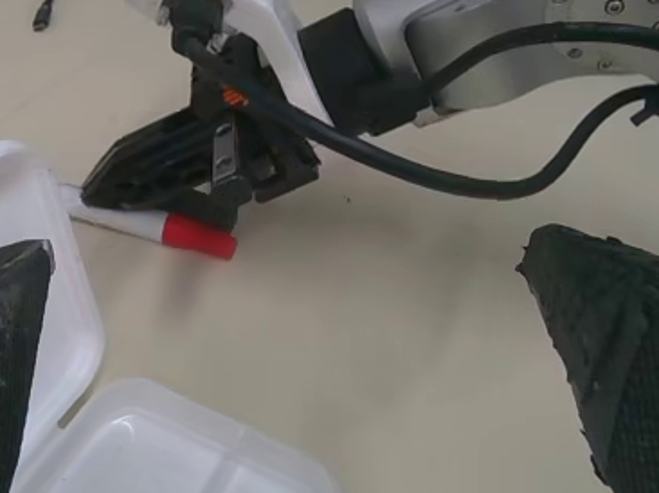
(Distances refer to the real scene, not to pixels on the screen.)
Q: Tell me the distance between point column 63, row 22 and point column 182, row 384.
A: about 12.8 inches
Q: Based on this photo, what's the distance between point column 128, row 445 and point column 27, row 173?
A: about 3.9 inches
Q: camera to point column 26, row 373 distance pls
A: about 3.5 inches
Q: How much distance separates the camera from point column 63, row 22?
A: about 18.6 inches
